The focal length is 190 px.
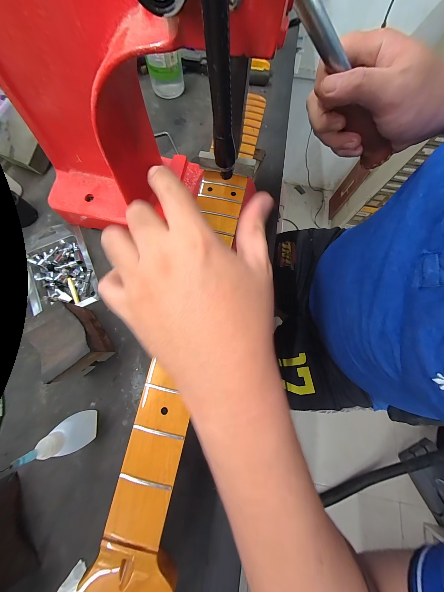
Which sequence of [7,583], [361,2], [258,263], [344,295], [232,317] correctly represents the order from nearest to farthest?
[232,317], [258,263], [7,583], [344,295], [361,2]

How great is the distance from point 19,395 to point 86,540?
170mm

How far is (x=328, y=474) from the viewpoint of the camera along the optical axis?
2.845 feet

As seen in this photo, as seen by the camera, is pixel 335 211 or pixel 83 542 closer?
pixel 83 542

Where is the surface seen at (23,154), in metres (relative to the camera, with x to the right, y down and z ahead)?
(-0.311, -0.222, 0.301)

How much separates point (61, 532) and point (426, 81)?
56.2 centimetres

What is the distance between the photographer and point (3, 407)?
0.228 metres

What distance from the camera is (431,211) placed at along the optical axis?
0.190m

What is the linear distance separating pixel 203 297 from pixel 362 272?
27.5cm

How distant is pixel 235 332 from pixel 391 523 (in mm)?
1322

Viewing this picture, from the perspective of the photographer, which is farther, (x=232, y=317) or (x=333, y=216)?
(x=333, y=216)

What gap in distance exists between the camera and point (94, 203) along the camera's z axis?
26.7 cm

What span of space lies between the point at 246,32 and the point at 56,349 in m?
0.296

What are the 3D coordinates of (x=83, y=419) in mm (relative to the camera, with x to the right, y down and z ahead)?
(-150, 133, 207)

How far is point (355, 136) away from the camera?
22.2 cm

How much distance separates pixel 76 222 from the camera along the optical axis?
293mm

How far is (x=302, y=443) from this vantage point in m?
0.966

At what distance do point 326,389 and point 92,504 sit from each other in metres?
0.409

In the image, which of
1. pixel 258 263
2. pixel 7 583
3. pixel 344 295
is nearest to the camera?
pixel 258 263

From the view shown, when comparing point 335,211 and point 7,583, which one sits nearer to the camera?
point 7,583

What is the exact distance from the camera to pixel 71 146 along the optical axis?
23.4cm

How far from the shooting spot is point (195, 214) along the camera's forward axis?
0.402 ft

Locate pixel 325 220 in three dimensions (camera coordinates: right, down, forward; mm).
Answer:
(686, -499, 1270)
